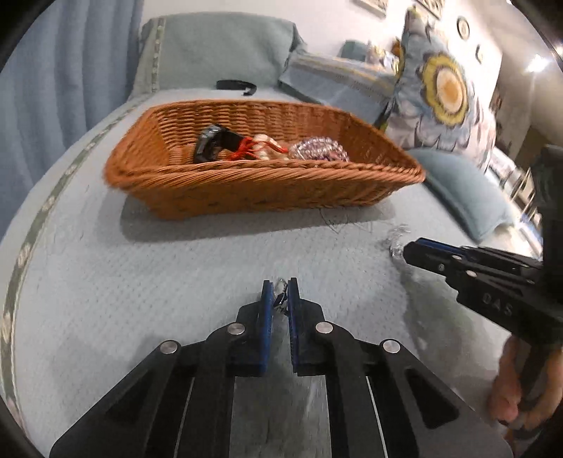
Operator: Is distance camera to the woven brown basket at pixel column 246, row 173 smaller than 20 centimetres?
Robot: Yes
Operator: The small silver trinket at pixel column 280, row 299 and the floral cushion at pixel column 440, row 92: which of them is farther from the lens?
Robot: The floral cushion
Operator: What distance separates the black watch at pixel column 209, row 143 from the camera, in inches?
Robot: 6.4 inches
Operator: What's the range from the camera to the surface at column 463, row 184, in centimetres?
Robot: 30.4 centimetres
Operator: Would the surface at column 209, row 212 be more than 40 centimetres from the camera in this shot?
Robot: No
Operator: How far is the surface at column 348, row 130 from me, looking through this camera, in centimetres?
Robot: 28.2 centimetres
